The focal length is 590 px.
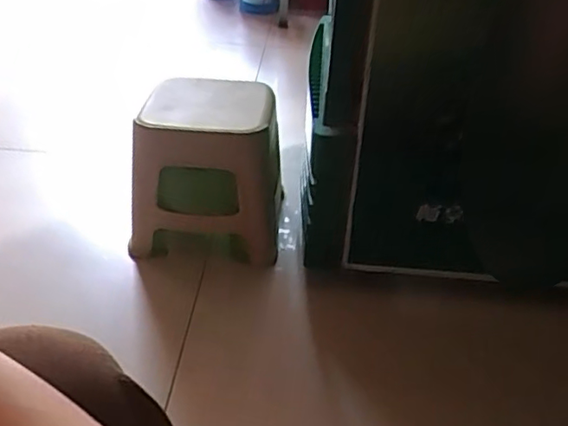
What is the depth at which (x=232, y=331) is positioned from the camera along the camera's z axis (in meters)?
1.195

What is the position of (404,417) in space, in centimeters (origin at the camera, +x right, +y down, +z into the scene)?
(24.0, 40.7, 117.2)

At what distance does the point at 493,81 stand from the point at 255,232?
503 mm

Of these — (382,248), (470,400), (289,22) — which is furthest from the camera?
(289,22)

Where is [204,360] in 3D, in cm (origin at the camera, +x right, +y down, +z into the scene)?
(-16.6, 30.8, 123.2)

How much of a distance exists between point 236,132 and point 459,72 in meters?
0.389

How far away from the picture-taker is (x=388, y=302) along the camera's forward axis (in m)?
1.078

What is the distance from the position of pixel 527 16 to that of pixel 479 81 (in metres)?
0.116

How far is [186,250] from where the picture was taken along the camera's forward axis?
1.141 m

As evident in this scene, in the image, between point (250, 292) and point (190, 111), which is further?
point (250, 292)

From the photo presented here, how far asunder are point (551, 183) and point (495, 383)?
424mm

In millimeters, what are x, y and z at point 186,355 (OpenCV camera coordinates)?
(-205, 300, 1241)

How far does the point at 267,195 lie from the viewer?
3.465 ft

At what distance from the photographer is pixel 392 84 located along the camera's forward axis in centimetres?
85.7

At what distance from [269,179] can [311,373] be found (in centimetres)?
42.4

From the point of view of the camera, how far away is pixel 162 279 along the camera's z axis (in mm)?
1186

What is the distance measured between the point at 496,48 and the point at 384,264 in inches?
16.71

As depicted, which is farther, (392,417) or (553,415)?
(392,417)

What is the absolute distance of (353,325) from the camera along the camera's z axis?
1131mm

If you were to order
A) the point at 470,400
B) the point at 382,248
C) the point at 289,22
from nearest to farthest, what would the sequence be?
1. the point at 382,248
2. the point at 470,400
3. the point at 289,22

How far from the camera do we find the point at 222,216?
108.9 cm

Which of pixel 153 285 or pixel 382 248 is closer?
pixel 382 248

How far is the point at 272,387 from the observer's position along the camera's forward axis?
47.65 inches
